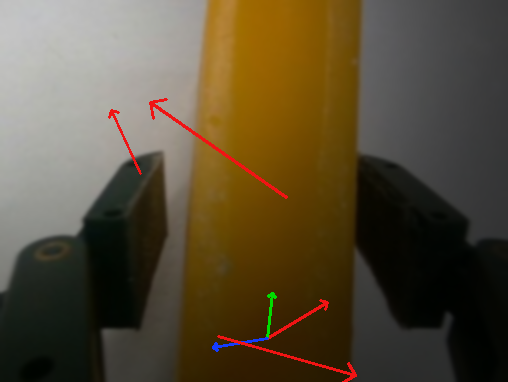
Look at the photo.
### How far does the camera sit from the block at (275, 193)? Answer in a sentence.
The range from the camera to the block at (275, 193) is 6.9 cm.

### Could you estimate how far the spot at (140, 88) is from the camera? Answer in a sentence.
Along the camera's viewing axis, the spot at (140, 88) is 13.4 cm out.

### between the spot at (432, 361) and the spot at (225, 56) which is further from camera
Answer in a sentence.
Out of the spot at (432, 361) and the spot at (225, 56), the one further from the camera is the spot at (432, 361).

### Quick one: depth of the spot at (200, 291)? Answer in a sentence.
Along the camera's viewing axis, the spot at (200, 291) is 6.1 cm out.

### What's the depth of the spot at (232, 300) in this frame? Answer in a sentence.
The z-distance from the camera to the spot at (232, 300) is 6.4 cm.

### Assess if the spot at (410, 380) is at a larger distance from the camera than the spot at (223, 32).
Yes.

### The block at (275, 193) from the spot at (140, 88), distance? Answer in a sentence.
Between the block at (275, 193) and the spot at (140, 88), the distance is 8.6 cm.

